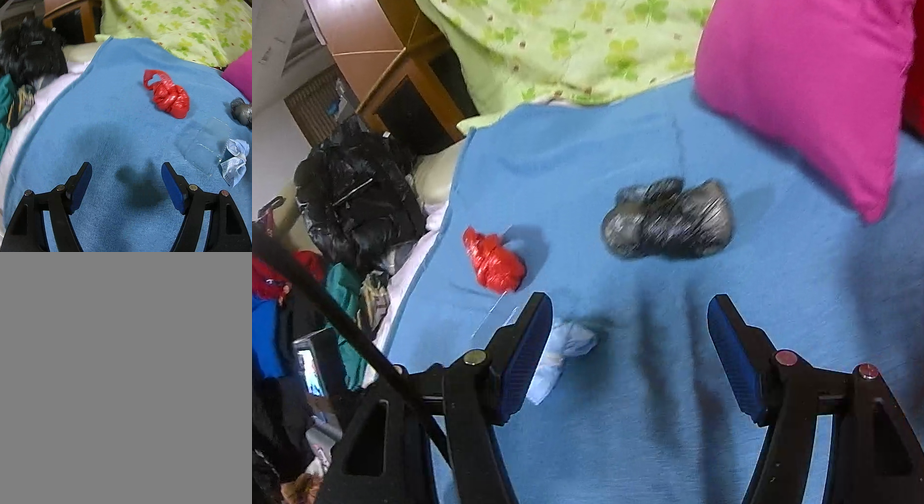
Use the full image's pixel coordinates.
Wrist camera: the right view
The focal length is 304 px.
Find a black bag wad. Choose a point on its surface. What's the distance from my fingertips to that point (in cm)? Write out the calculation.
Where the fingertips would meet: at (629, 301), depth ≈ 12.9 cm
Black bag wad: at (669, 220), depth ≈ 23.4 cm
Ahead = object depth - fingertip depth = 23.4 - 12.9 = 10.5 cm
Right of the fingertips ≈ 3.2 cm
Down from the fingertips ≈ -3.4 cm
Distance = √(ahead² + right² + down²) = √(10.5² + 3.2² + (-3.4)²) = 11.5 cm
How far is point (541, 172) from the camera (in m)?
0.512
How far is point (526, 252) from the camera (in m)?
0.378
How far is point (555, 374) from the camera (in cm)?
21.8
